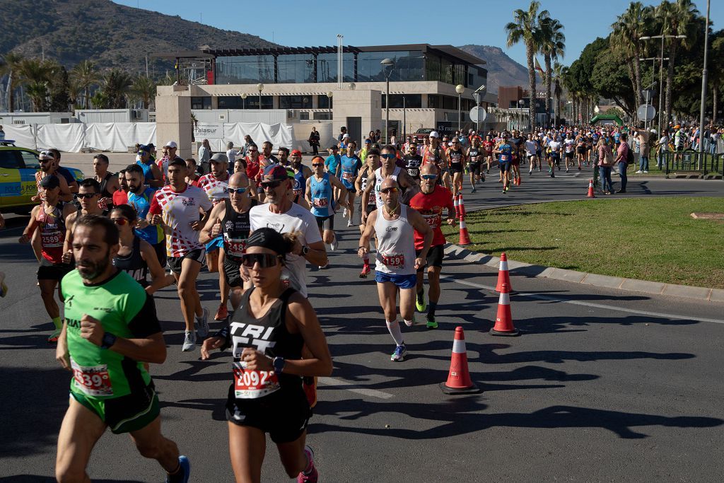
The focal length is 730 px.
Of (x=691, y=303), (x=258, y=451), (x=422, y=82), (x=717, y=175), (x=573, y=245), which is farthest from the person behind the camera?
(x=422, y=82)

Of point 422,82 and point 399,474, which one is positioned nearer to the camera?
point 399,474

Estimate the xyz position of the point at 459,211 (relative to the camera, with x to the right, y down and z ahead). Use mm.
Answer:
(2074, -644, 15398)

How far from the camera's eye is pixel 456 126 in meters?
76.3

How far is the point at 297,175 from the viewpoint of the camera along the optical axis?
13898mm

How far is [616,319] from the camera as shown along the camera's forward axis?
30.3ft

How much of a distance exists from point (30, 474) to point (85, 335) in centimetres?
181

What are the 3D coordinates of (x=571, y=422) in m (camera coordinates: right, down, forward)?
(1.70, 1.47, 5.90)

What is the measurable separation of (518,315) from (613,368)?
229 centimetres

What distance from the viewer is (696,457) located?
205 inches

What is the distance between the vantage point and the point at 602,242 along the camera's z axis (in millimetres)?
14102

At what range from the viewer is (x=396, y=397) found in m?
6.50

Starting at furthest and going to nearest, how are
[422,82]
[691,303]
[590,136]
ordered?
[422,82] > [590,136] > [691,303]

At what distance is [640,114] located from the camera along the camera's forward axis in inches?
1145

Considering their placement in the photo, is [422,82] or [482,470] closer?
[482,470]

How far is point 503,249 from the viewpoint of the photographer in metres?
13.8

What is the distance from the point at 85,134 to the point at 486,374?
4712 centimetres

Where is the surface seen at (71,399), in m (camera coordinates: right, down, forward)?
(-1.64, 0.89, 4.09)

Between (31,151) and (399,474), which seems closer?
(399,474)

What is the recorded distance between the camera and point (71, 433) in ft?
12.8

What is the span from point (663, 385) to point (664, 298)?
3.99 meters

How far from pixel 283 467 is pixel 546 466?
1853 millimetres

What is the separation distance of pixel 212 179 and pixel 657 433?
23.5ft
